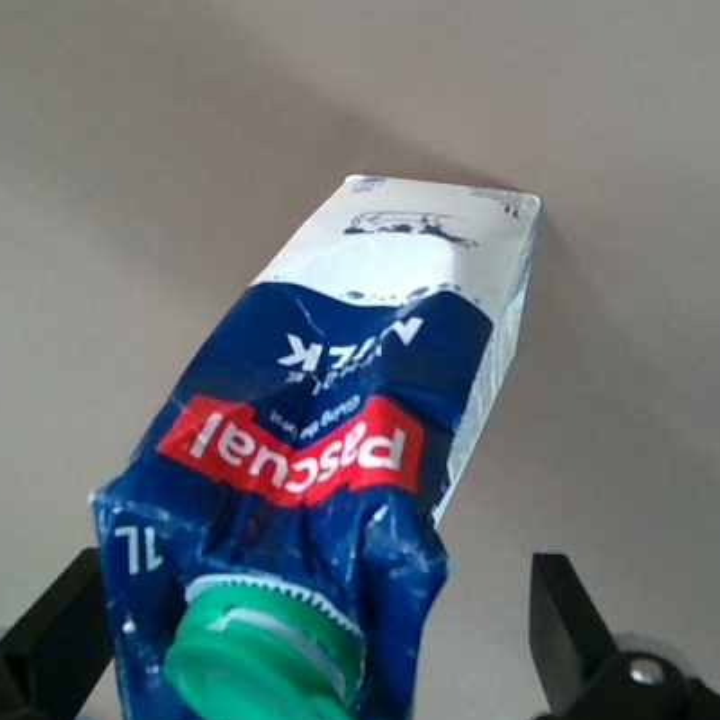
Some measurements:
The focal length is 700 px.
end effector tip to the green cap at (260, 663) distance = 6.6 centimetres.
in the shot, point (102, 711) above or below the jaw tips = Below.
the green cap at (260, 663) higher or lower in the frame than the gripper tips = Lower.
